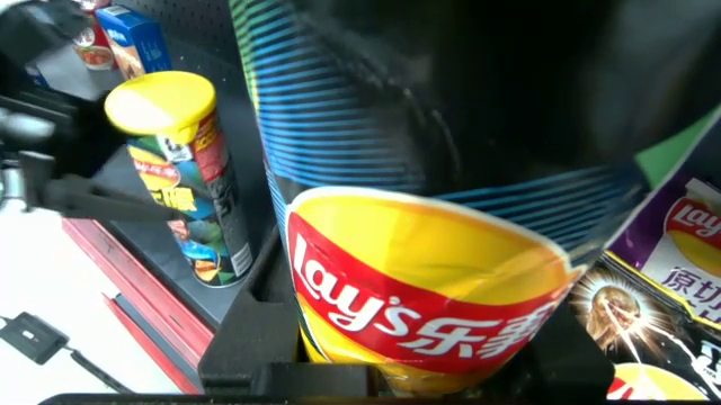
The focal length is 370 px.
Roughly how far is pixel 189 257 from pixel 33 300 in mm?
1416

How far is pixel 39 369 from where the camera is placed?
1.188 metres

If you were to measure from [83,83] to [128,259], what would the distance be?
40.9 centimetres

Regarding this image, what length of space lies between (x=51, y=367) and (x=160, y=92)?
1.414 meters

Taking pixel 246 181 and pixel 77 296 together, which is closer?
pixel 246 181

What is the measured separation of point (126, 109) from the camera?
0.803 ft

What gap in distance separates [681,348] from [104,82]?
2.698 ft

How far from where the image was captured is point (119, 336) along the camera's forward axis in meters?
1.229

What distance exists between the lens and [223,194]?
304 millimetres

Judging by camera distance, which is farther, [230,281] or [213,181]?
[230,281]

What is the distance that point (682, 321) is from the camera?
0.223 meters

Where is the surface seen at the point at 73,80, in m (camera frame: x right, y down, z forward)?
(-0.507, -0.216, 0.648)

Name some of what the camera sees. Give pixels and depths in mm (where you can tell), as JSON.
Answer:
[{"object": "small can", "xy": [185, 169], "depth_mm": 268}, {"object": "large can", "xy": [452, 225]}]

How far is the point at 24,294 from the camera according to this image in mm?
1317

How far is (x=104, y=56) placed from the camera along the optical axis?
0.656 metres

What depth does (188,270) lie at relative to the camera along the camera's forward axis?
0.418 m

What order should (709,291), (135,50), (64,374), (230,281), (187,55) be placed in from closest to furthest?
(709,291), (230,281), (135,50), (187,55), (64,374)

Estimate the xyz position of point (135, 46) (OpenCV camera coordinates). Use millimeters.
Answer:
(-290, -202, 474)
